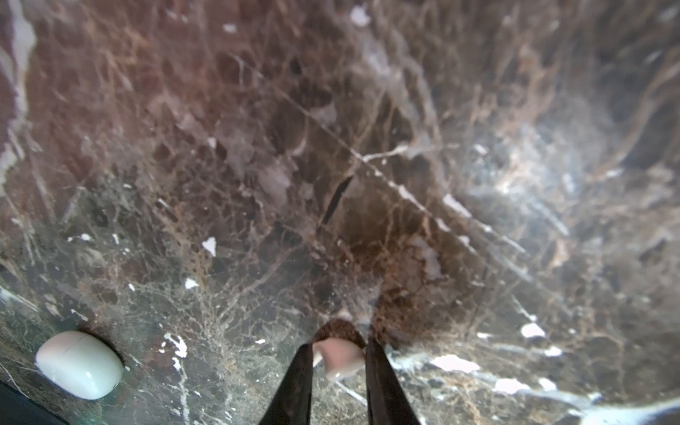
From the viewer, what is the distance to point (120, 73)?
0.068m

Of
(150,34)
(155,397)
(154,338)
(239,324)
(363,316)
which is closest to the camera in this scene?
(150,34)

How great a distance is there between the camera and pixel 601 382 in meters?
0.075

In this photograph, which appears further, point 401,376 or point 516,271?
point 401,376

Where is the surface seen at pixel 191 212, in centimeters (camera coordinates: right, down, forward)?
(-5.3, -0.3, 8.6)

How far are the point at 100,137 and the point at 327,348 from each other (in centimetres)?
10.8

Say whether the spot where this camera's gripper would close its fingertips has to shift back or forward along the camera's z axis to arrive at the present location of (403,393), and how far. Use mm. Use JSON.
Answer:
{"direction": "back", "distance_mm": 29}

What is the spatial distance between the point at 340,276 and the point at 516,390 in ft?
0.245

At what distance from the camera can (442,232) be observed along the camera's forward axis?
6.5 centimetres

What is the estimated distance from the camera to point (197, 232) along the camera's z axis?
9.0cm

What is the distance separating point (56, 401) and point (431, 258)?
46.0 cm

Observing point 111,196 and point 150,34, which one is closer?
point 150,34

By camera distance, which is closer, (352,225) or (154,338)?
(352,225)

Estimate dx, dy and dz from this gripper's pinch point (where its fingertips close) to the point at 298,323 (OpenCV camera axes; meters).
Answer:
(-0.015, -0.010, 0.005)

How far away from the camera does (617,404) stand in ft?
0.252

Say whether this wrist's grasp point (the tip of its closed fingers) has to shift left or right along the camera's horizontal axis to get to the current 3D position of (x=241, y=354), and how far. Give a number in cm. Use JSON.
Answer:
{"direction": "left", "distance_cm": 4.8}

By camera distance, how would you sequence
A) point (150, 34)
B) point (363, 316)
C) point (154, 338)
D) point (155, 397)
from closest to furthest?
1. point (150, 34)
2. point (363, 316)
3. point (154, 338)
4. point (155, 397)

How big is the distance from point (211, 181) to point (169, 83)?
27 mm

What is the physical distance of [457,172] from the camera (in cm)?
5.7

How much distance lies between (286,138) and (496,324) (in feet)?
0.271

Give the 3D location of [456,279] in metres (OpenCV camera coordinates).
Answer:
(0.035, 0.016, 0.071)

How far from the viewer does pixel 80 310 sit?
14.8 centimetres

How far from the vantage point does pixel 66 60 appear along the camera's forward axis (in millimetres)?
70

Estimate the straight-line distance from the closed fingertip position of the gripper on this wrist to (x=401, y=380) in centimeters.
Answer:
3.1

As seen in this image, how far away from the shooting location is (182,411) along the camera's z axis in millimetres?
186

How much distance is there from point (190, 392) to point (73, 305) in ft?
0.292

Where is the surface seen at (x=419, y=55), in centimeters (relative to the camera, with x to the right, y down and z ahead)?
(1.7, -3.2, 4.9)
